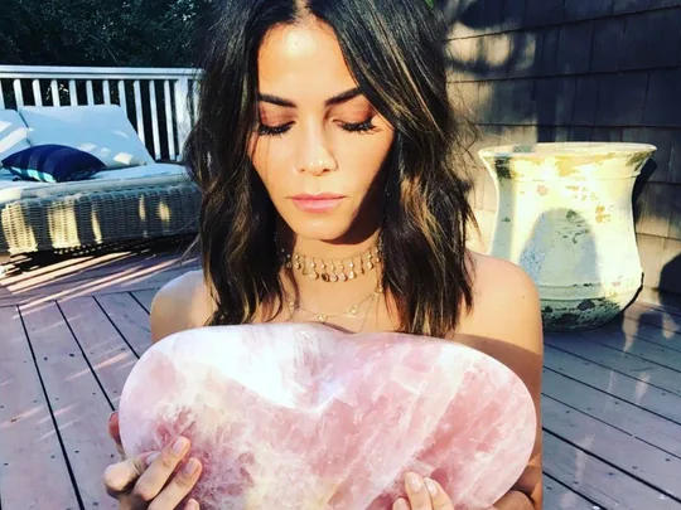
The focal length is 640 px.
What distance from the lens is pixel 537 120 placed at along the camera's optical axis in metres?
3.85

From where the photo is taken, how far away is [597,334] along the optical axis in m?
2.80

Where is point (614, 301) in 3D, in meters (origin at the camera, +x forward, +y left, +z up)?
(2.77, -1.19, -0.20)

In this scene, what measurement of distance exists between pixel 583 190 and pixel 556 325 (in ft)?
1.98

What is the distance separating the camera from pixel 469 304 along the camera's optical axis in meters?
1.11

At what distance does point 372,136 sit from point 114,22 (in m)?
9.24

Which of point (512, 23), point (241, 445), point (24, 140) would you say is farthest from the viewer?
point (24, 140)

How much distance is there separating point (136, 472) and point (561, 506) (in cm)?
122

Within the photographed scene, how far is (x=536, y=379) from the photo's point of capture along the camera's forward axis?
1.14m

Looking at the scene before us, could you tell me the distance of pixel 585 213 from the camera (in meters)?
2.72

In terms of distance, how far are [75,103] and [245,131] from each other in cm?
543

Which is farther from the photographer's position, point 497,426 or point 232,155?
point 232,155

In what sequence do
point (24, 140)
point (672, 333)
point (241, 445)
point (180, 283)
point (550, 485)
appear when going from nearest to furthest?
1. point (241, 445)
2. point (180, 283)
3. point (550, 485)
4. point (672, 333)
5. point (24, 140)

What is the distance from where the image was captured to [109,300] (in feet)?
11.2

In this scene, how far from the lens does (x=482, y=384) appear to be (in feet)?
2.71

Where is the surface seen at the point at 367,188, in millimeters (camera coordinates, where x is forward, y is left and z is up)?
(977, -41, 102)

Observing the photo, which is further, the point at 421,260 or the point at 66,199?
the point at 66,199

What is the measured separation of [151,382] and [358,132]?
1.46ft

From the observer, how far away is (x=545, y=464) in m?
1.83

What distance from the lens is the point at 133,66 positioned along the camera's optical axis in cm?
903

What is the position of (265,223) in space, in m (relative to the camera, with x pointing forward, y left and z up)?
(1.16, 0.14, 0.06)

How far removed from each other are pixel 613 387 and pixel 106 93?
5.29 m

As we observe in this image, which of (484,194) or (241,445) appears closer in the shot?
(241,445)
